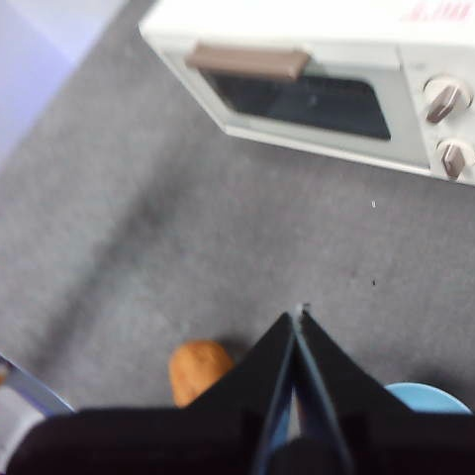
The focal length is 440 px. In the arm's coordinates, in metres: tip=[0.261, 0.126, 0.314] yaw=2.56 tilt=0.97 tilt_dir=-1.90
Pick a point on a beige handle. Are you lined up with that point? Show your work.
Beige handle: at (283, 64)
Where the gripper would land if lowered vertically: (418, 447)
Gap right in the image ~ -0.050 m
Gap up in the image ~ 0.264 m
Image right, in the arm's axes = (cos(yaw), sin(yaw)) = (cos(2.56), sin(2.56)) = (-0.836, 0.549)
Image up, in the arm's axes = (-sin(yaw), cos(yaw)) = (-0.549, -0.836)
Move = gap right * image right + gap up * image up = -0.050 * (-0.836, 0.549) + 0.264 * (-0.549, -0.836) = (-0.103, -0.248) m
New position = tip + move = (0.261, 0.126) + (-0.103, -0.248) = (0.158, -0.122) m
Distance to move = sqrt((-0.103)**2 + (-0.248)**2) = 0.269 m
Lined up (within 0.02 m)? 0.269 >= 0.02, so no
